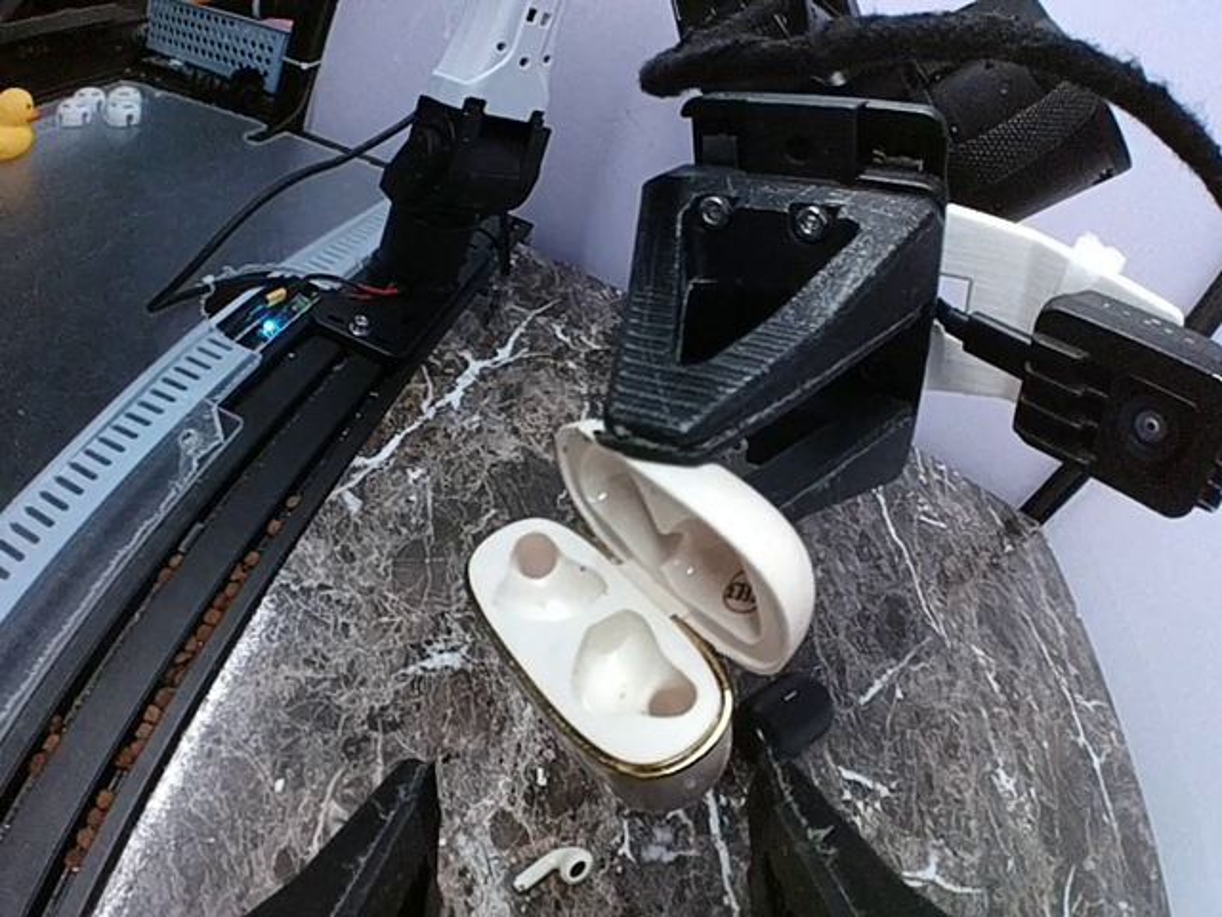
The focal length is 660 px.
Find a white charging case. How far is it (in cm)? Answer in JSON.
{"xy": [608, 640], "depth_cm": 9.2}
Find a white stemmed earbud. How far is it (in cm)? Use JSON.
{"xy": [569, 860], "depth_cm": 21.7}
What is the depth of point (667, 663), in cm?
8.8
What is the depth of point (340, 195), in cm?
52.1
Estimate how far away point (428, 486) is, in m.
0.335
